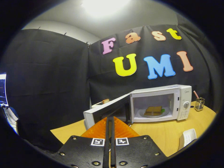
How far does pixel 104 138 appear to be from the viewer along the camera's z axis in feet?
0.236

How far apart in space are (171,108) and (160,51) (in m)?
0.729

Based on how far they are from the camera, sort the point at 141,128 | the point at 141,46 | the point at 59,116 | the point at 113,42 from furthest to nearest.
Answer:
the point at 113,42
the point at 141,46
the point at 59,116
the point at 141,128

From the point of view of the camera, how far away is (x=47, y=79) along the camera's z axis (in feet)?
2.043

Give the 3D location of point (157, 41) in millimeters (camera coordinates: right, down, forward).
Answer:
(579, -628, 721)

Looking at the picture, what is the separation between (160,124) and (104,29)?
2747mm

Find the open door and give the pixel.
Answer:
[105, 110]

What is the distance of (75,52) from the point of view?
994 mm

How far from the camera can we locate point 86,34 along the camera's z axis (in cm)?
174.6

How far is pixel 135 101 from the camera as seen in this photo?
485 millimetres

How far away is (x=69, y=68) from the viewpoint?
894 mm

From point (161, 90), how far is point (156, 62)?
53.4cm

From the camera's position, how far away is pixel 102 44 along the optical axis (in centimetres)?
113.4

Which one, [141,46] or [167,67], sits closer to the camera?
[167,67]

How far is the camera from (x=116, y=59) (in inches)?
39.44

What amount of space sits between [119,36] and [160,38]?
614 millimetres

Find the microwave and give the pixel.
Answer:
(161, 103)

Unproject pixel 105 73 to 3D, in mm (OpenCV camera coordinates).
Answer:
(-85, -176, 1063)

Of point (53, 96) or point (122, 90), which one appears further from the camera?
point (122, 90)
